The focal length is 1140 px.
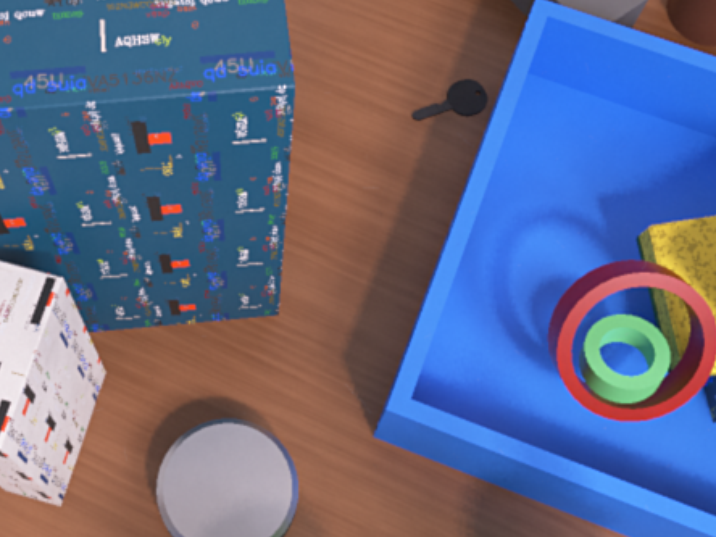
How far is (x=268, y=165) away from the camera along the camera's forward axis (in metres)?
0.53

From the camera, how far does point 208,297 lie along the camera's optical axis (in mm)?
697

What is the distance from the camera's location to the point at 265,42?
0.47m

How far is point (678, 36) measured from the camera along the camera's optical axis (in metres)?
0.85

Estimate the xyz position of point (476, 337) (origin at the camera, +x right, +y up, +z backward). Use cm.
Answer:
(7.7, -4.5, -75.3)

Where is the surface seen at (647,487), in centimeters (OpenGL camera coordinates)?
(18.0, -13.7, -72.9)

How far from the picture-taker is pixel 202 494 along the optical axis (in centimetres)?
67.0

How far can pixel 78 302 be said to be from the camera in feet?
2.22

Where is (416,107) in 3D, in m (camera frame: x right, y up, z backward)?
(0.041, 0.115, -0.813)

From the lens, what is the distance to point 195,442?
0.68m

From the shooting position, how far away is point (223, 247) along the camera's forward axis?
0.62 m

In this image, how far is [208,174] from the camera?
53.3 cm
